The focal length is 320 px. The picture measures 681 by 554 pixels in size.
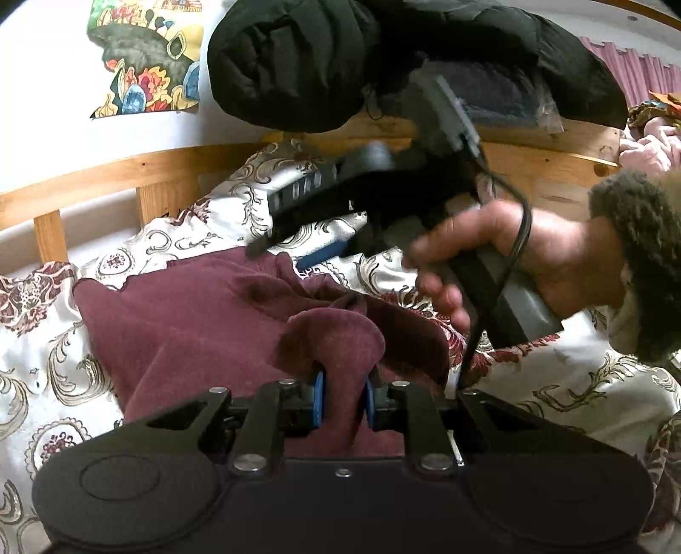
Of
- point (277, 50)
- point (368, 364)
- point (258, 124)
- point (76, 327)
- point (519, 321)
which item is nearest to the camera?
point (368, 364)

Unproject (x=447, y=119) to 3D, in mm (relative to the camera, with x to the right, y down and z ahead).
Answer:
(54, -90, 140)

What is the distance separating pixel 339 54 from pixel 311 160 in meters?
0.20

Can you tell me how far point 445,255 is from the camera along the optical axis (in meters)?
0.17

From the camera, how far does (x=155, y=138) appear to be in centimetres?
46.8

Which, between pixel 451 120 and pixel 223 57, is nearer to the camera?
pixel 451 120

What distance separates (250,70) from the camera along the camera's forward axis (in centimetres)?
31.9

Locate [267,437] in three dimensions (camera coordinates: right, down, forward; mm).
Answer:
(-18, 34, 69)

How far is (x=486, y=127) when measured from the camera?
0.44m

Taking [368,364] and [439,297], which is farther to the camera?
[439,297]

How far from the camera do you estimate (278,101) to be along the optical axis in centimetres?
35.5

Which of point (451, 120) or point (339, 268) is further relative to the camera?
point (339, 268)

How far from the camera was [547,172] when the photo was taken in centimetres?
42.6

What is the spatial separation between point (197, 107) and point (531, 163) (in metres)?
0.65

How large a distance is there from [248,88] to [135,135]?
27.7 centimetres

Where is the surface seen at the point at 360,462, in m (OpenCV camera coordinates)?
(0.004, 0.035, 0.060)

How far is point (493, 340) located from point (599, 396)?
0.462 feet

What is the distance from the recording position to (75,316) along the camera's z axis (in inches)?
9.94

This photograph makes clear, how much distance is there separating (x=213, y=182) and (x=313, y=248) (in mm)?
292

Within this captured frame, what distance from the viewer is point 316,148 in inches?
21.61

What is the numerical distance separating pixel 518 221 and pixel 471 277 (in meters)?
0.04

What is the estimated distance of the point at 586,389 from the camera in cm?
19.6

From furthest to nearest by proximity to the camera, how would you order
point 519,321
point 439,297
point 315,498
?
point 439,297 > point 519,321 > point 315,498
